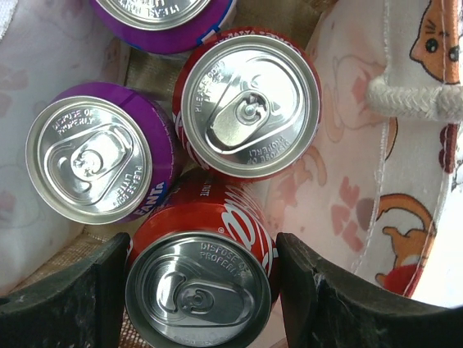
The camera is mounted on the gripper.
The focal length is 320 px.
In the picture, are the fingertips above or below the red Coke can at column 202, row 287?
above
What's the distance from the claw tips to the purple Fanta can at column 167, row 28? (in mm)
87 mm
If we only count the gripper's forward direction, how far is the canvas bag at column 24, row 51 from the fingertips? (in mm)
47 mm
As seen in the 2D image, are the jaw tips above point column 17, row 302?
yes
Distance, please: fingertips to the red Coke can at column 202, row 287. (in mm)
42 mm
